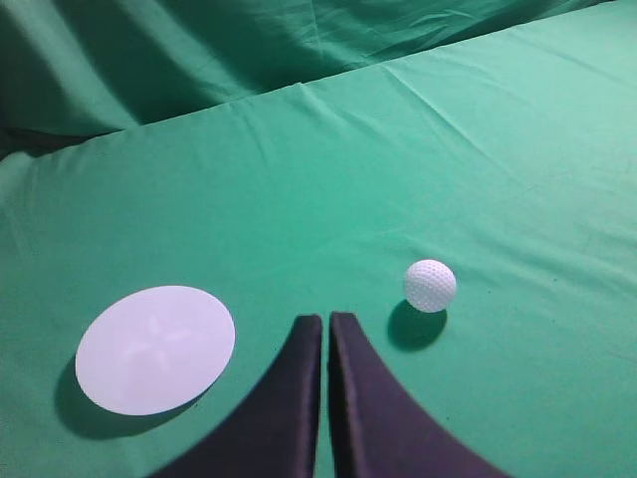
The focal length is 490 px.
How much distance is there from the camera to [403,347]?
1.197 ft

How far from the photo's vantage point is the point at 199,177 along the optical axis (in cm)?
58.7

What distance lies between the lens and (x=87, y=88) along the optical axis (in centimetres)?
67.7

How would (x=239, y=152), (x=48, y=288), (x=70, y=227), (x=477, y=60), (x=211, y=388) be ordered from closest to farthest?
(x=211, y=388) → (x=48, y=288) → (x=70, y=227) → (x=239, y=152) → (x=477, y=60)

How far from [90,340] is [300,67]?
1.762 feet

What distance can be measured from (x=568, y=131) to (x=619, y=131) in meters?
0.05

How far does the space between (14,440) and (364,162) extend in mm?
410

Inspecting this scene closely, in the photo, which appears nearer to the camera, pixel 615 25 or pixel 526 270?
pixel 526 270

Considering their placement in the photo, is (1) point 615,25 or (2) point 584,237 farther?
(1) point 615,25

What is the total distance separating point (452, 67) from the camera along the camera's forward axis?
0.73 m

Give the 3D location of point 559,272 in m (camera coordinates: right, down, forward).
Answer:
(0.195, 0.040, 0.399)

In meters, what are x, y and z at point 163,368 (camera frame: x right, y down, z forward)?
(-0.117, 0.110, 0.371)

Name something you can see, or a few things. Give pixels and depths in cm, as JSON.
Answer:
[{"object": "flat white round plate", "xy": [155, 348], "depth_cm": 38.7}, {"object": "ball", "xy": [431, 286], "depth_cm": 36.1}]

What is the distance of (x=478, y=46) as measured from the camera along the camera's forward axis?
2.546ft

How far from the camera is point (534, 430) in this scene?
0.31 metres

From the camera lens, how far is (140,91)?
71.6 cm

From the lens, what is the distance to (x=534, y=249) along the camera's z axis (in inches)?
16.60

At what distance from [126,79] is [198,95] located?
101mm
